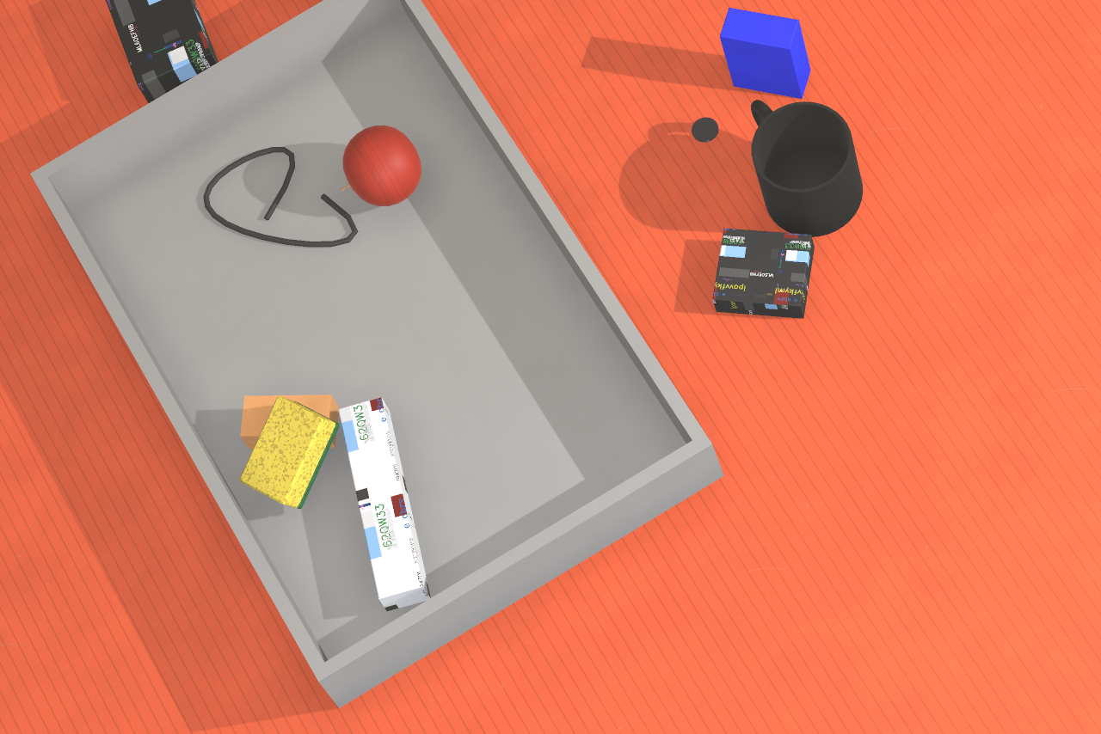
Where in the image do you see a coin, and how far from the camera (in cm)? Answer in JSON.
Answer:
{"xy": [704, 130], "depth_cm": 316.8}

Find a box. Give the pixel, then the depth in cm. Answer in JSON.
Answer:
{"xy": [384, 504], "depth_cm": 303.5}

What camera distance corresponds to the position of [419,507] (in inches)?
120.70

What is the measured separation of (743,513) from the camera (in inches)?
118.47

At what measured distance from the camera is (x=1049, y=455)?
2978 mm

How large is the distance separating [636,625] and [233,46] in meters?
0.735

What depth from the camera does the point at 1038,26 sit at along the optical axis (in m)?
3.150

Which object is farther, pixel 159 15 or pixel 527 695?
pixel 159 15

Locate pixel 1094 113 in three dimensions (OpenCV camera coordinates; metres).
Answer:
(0.498, -0.233, 3.104)

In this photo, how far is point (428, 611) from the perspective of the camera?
2.945m

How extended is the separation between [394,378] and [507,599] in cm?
25.3

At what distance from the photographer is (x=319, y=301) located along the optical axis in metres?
3.169

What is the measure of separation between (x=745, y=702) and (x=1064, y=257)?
1.645ft

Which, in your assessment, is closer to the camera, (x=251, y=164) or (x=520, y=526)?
(x=520, y=526)

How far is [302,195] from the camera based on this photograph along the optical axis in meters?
3.218

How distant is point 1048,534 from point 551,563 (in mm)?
435

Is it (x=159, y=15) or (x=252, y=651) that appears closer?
(x=252, y=651)

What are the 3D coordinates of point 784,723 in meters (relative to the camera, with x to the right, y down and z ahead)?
(0.202, 0.308, 2.924)

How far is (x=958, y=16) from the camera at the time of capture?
3169mm
